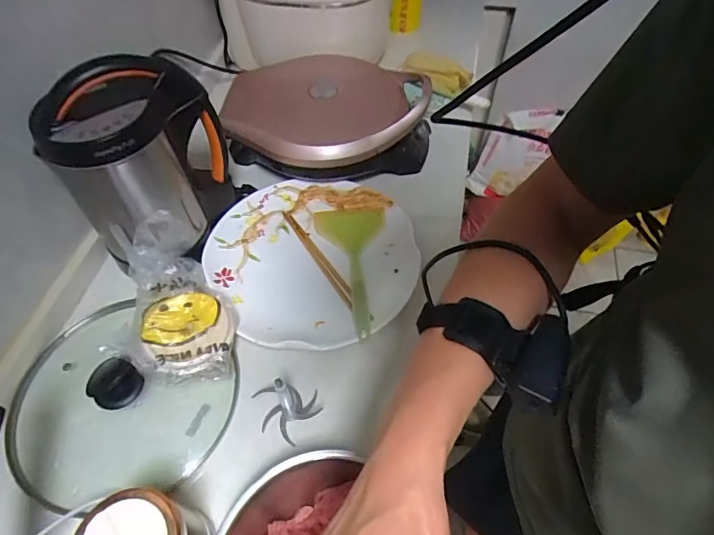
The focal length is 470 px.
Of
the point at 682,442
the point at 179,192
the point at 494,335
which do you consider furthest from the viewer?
the point at 179,192

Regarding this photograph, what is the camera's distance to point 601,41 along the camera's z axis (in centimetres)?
137.0

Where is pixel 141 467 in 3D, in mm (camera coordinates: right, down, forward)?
(-259, 240, 568)

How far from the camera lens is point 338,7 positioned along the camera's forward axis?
3.117 ft

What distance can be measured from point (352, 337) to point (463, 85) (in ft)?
2.168

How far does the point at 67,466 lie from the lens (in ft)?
1.877

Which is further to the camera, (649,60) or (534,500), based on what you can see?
(534,500)

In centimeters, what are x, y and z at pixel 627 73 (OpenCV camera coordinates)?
(17.6, -12.6, 30.8)

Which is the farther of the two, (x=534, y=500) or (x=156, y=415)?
(x=156, y=415)

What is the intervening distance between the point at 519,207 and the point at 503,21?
123.7 cm

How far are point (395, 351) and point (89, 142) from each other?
445mm

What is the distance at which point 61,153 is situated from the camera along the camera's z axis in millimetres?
538

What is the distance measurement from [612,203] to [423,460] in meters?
0.228

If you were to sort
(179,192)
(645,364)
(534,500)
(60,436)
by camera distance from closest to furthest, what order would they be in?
(645,364) < (534,500) < (60,436) < (179,192)

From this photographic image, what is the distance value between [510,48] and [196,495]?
143.7 centimetres

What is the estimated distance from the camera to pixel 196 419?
581mm

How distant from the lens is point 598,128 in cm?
32.3

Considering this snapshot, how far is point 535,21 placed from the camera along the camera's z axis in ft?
4.495

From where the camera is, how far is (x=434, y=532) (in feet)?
0.864

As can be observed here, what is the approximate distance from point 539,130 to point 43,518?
1522 mm

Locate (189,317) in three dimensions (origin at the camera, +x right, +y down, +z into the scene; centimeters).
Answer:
(-21.6, 6.5, 60.9)

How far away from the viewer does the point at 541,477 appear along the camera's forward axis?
0.390 meters

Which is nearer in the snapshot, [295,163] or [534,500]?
[534,500]
